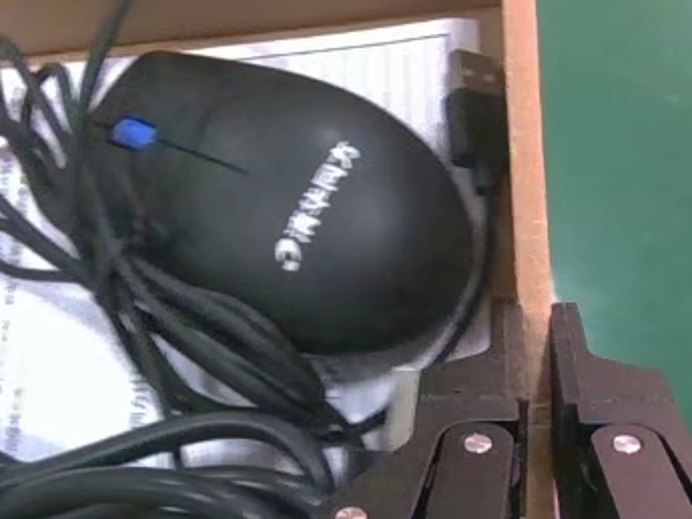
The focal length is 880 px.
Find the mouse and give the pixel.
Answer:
(297, 223)

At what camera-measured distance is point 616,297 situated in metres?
0.93

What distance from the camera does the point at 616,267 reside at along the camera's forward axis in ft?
3.10

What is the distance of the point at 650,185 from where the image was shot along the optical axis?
3.264ft

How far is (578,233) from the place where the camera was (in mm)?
977

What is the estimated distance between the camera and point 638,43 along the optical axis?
110.2 cm

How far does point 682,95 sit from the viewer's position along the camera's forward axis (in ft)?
3.45

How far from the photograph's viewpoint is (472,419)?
4.71 inches
